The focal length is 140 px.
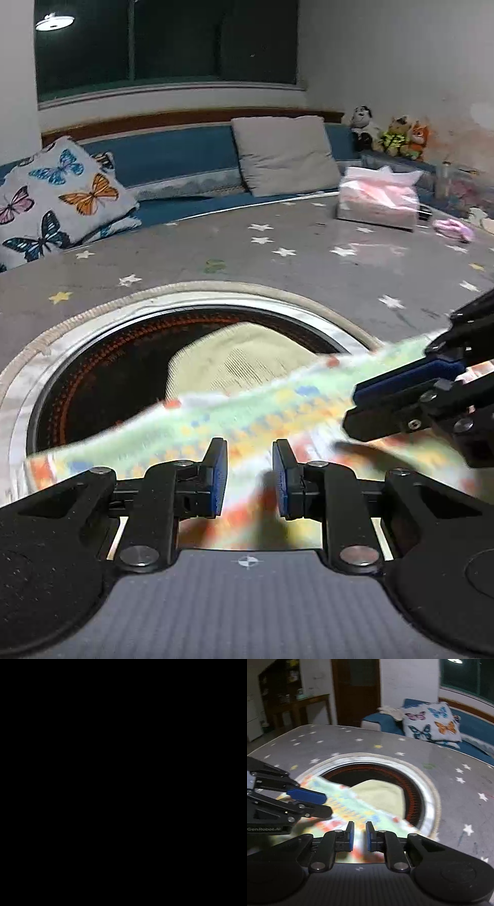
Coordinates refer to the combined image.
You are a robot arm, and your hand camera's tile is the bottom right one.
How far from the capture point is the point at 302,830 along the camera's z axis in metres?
0.180

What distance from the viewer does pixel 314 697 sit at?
1.893 metres

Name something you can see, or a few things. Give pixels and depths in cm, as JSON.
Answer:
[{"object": "garment", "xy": [355, 809], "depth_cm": 21.6}]

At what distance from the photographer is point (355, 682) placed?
191.6 centimetres

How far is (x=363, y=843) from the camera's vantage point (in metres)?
0.166

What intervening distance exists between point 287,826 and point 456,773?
37.4cm

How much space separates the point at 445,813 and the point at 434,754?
0.764ft

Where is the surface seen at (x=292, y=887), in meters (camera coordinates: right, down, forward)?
(-0.027, 0.038, 0.034)

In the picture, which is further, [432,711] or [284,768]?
[432,711]

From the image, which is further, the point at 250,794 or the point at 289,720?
the point at 289,720

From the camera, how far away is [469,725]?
126.9 cm

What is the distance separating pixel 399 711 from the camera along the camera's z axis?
1.411 metres

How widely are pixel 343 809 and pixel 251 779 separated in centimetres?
14.3

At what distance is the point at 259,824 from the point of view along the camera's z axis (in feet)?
0.289

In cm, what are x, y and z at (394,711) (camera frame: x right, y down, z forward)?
(27.8, -77.6, 139.1)

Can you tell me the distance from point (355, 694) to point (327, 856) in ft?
8.175

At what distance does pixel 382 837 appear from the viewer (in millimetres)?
98

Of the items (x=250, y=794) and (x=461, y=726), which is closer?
(x=250, y=794)
